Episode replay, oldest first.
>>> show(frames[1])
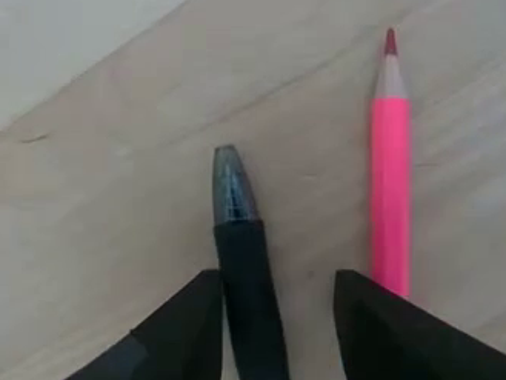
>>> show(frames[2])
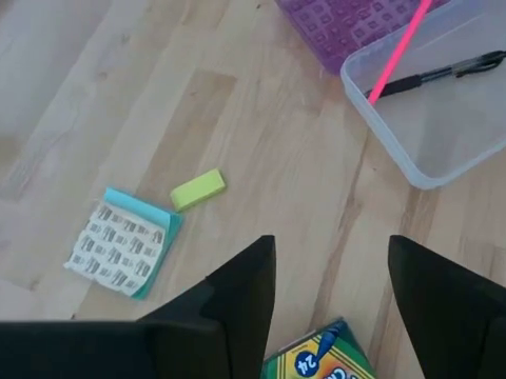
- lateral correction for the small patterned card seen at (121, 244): Left by 0.163 meters
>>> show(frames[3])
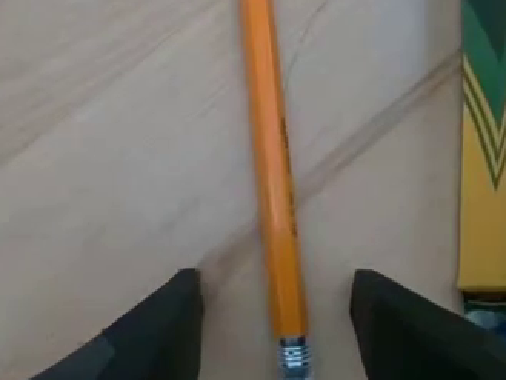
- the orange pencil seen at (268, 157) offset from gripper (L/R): Left by 0.003 meters
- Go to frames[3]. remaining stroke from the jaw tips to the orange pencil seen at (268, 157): 0.008 meters
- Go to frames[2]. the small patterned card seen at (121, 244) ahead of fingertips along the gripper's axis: 0.156 meters
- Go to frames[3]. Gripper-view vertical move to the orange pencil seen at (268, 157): Up
